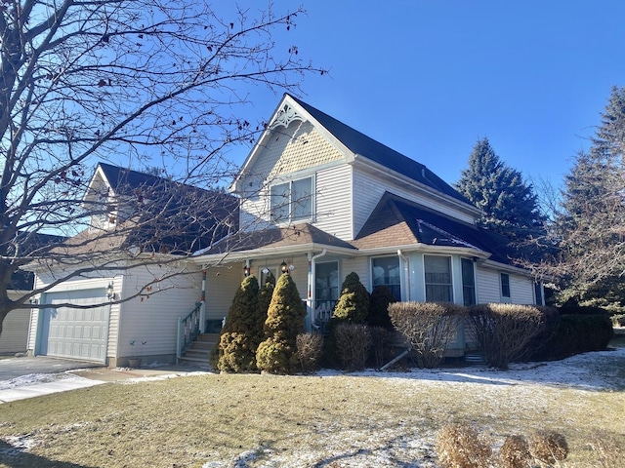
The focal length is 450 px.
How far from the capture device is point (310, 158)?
614 inches

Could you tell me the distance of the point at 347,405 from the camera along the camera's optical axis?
7.46 metres

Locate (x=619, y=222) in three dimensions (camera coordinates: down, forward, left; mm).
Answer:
(-274, 11055, -7502)

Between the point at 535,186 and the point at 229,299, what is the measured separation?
25.1 metres

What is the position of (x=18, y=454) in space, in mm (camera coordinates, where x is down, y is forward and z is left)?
(2839, 5809, 3779)

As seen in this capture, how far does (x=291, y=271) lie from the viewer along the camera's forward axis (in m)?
15.2

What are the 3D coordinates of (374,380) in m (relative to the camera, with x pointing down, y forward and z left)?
(3.10, 9.55, -1.31)

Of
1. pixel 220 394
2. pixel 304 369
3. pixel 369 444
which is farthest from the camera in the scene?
pixel 304 369

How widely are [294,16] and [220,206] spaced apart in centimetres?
228

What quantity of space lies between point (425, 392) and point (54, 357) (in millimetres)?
14279

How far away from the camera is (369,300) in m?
12.7

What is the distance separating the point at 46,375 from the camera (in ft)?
40.2

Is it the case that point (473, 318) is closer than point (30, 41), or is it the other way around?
point (30, 41)

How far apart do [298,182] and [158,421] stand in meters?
10.3

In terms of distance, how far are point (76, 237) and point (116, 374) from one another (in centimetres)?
798

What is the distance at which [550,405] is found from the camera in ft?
25.1

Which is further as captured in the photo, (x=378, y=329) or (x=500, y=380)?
(x=378, y=329)

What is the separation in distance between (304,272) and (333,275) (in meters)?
1.15

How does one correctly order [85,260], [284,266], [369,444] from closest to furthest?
[85,260] < [369,444] < [284,266]

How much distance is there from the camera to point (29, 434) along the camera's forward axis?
6648 millimetres

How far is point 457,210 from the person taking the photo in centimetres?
1997

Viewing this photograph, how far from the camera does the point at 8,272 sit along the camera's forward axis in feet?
13.9

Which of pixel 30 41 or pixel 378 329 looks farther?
pixel 378 329
